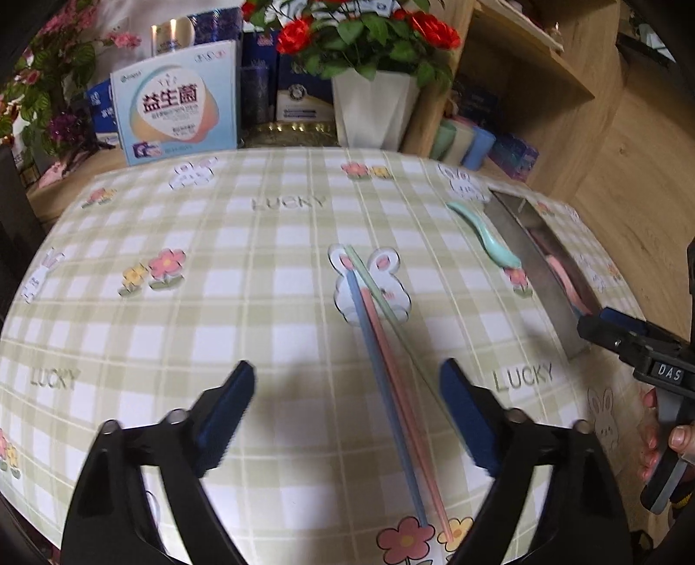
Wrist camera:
Checking the light blue box located at [178, 113] against the checked tablecloth located at [216, 304], the one with less depth is the checked tablecloth.
Measured point to point, point [222, 292] and the tray located at [534, 278] are 14 inches apart.
From where the picture was taken, point [140, 154] is about 15 inches away.
The depth of the tray located at [534, 278] is 11 inches.
Between point [222, 292] and point [210, 363], the more distant from the lens is point [222, 292].
Measured from the camera, point [519, 131] is 23 inches away.
